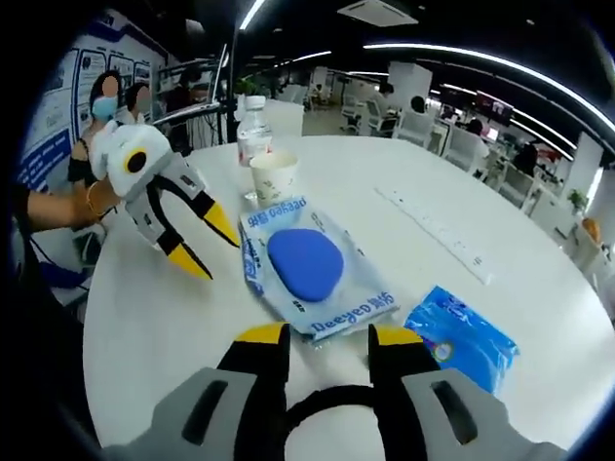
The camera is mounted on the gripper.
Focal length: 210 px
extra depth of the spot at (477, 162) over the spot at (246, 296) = 149.5 cm.
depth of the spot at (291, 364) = 15.7 cm.
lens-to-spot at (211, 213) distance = 20.0 cm.
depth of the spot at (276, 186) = 28.9 cm.
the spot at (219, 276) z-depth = 23.0 cm.
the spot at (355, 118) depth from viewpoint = 394.1 cm.
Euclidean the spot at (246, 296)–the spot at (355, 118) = 461.9 cm.
